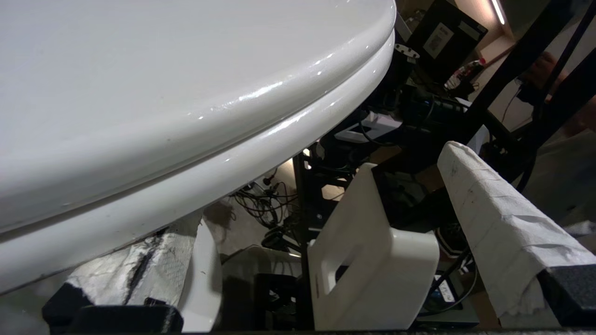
1. Along the viewing direction, how far away is the spot at pixel [356, 322]?
I'd estimate 38.6 cm.
2. Along the viewing direction, how far away is the spot at pixel [377, 317]?
I'd estimate 37.5 cm.
3. Along the viewing direction, how far away is the spot at pixel [394, 196]?
I'd estimate 32.7 cm.
4. Along the viewing direction, how far away is the spot at pixel [280, 317]?
I'd estimate 64.4 cm.
5. Along the viewing direction, how far away is the spot at pixel [372, 141]?
I'd estimate 63.7 cm.
